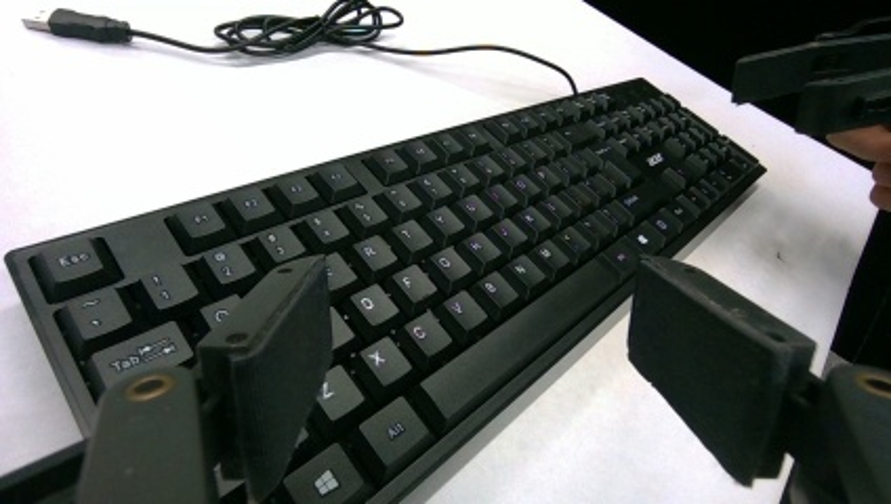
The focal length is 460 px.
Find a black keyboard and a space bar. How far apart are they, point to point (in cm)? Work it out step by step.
Black keyboard: at (484, 225), depth: about 20.9 cm
Space bar: at (457, 389), depth: about 15.2 cm
Offset in the image plane: about 5.9 cm
Depth offset = 20.9 - 15.2 = 5.7 cm
Distance = sqrt(offset in the image plane^2 + depth offset^2) = sqrt(5.9^2 + 5.7^2) = 8.2 cm
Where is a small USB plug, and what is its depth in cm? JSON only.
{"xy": [66, 24], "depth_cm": 23.6}
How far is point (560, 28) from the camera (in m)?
0.475
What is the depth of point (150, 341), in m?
0.130
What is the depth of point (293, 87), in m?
0.269
